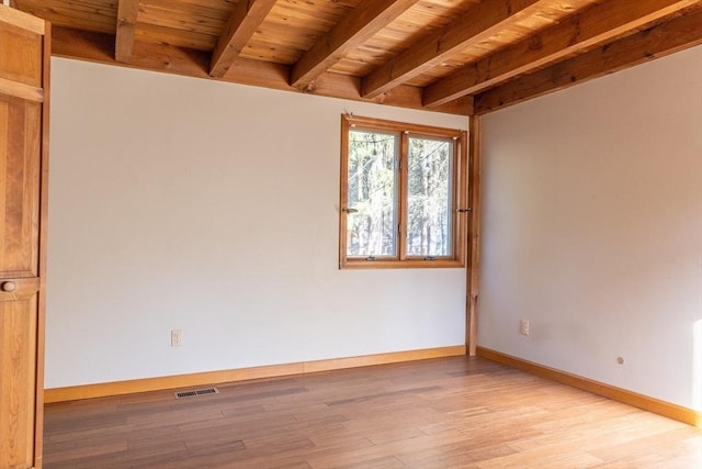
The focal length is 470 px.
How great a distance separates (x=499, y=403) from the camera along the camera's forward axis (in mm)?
3170

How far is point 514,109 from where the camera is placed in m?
4.19

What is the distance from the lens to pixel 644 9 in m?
2.43

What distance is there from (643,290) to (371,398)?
1.98 meters

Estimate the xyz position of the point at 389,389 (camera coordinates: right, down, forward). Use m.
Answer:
(0.29, 1.14, 3.43)

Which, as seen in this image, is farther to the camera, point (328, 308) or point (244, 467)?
point (328, 308)

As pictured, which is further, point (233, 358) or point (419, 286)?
point (419, 286)

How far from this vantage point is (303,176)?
3805 millimetres

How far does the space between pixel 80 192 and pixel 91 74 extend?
2.67ft

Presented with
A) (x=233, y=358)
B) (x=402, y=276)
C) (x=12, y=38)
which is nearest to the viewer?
(x=12, y=38)

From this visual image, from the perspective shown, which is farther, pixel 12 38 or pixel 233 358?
pixel 233 358

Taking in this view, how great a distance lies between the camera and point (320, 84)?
12.6 ft

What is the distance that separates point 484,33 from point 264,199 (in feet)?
6.42

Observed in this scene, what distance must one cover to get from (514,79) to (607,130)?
0.98m

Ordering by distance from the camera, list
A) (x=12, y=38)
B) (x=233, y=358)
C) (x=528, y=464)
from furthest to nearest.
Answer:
(x=233, y=358) > (x=528, y=464) > (x=12, y=38)

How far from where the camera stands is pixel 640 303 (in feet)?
10.3

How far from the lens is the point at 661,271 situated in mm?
3029

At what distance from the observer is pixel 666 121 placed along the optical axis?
303 centimetres

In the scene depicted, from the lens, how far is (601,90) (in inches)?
135

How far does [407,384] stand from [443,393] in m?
0.30

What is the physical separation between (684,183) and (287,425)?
9.39 ft

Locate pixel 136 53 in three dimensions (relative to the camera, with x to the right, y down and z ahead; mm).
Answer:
(-1495, -1261, 3242)

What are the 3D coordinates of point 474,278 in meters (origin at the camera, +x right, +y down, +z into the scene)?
(1.20, 0.43, 4.51)
